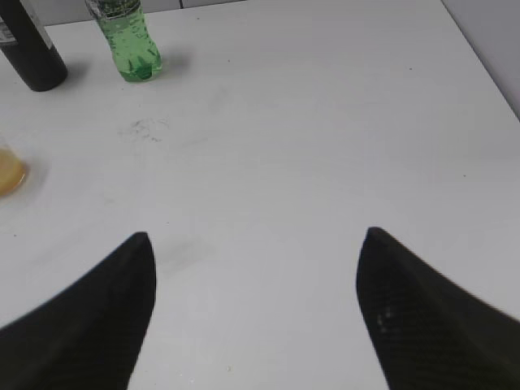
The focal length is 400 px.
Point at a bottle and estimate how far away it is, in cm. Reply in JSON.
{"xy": [26, 44], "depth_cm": 50.1}
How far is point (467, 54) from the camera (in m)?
0.511
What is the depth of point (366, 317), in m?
0.117
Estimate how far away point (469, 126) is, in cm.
43.9
